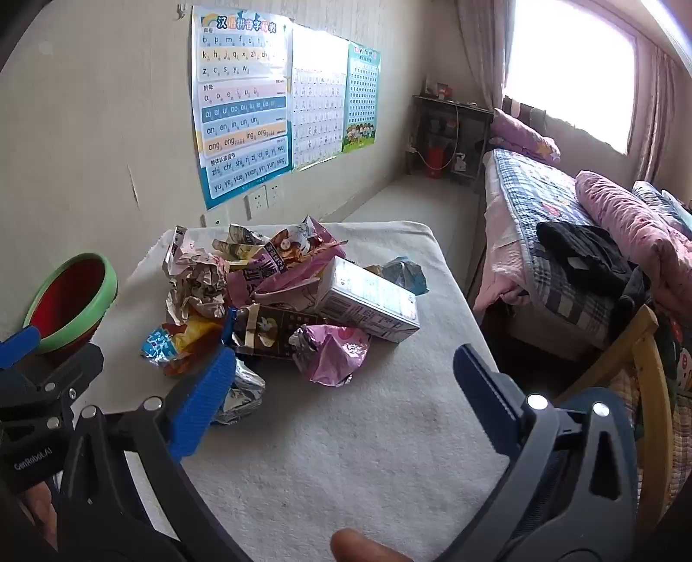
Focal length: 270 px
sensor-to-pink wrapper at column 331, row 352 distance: 20.7 centimeters.
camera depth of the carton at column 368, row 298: 25.8 centimeters.
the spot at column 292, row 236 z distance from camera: 30.8 centimeters.
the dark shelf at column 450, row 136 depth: 201.4 centimeters.
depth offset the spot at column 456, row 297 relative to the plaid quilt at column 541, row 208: -21.6 centimeters.
